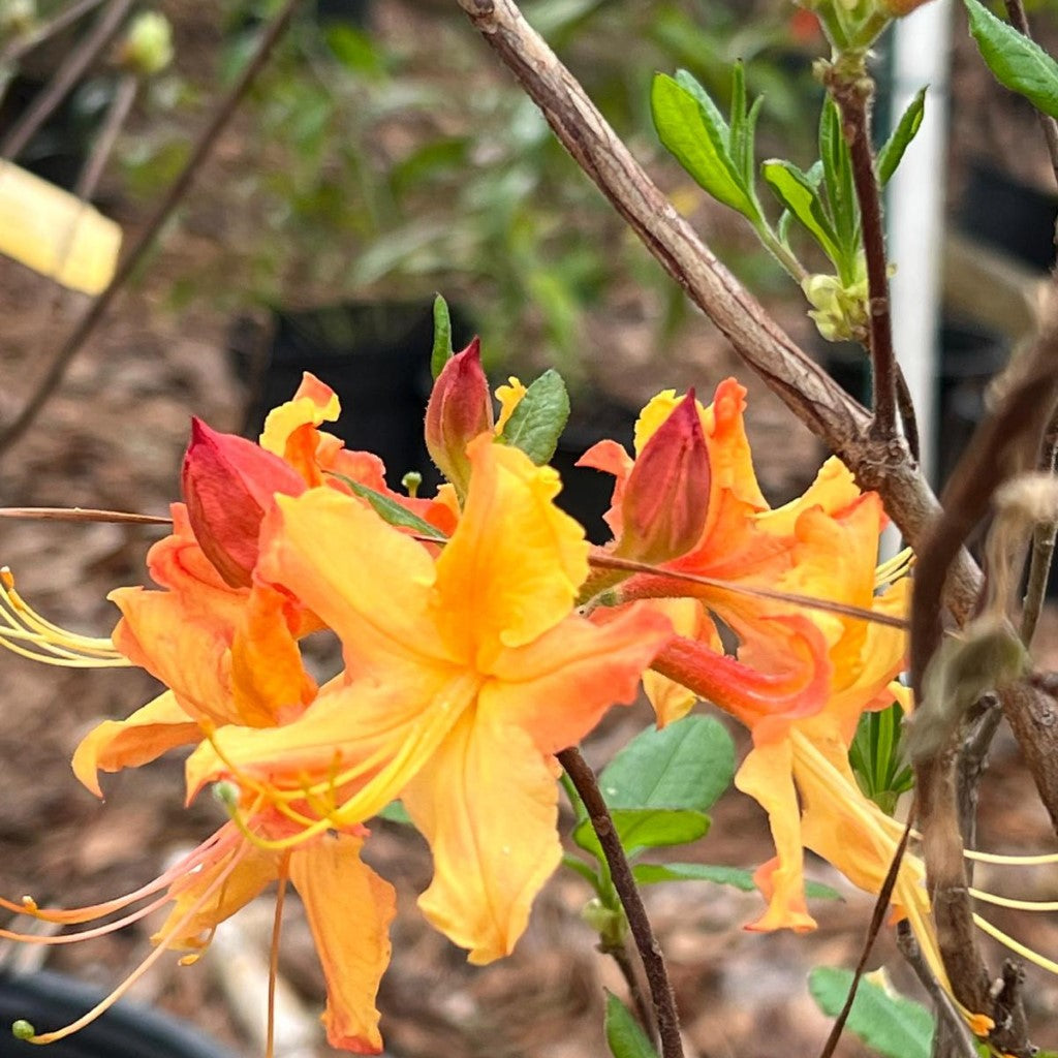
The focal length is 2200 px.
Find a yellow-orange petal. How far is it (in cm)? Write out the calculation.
Location: (485, 833)
Opposite edges: (483, 962), (489, 716)
Apparent size = √((489 − 483)² + (962 − 716)²) = 246 px
True size ≈ 2.6 cm
Depth = focal length × true size / apparent size = 2200 × 2.6 / 246 = 23.3 cm
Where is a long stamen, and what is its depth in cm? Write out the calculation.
Location: (139, 968)
Opposite edges: (28, 1043), (246, 853)
Apparent size = √((246 − 28)² + (1043 − 853)²) = 289 px
True size ≈ 3.4 cm
Depth = focal length × true size / apparent size = 2200 × 3.4 / 289 = 25.9 cm
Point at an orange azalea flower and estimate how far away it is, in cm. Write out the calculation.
Location: (445, 685)
Opposite edges: (437, 926), (471, 443)
Apparent size = √((471 − 437)² + (926 − 443)²) = 484 px
True size ≈ 5.3 cm
Depth = focal length × true size / apparent size = 2200 × 5.3 / 484 = 24.1 cm
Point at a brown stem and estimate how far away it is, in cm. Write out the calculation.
Location: (873, 238)
Opposite edges: (853, 73), (892, 435)
Apparent size = √((892 − 853)² + (435 − 73)²) = 364 px
True size ≈ 3.9 cm
Depth = focal length × true size / apparent size = 2200 × 3.9 / 364 = 23.6 cm
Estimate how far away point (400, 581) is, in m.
0.245
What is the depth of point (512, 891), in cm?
23.1
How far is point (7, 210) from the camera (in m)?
0.380
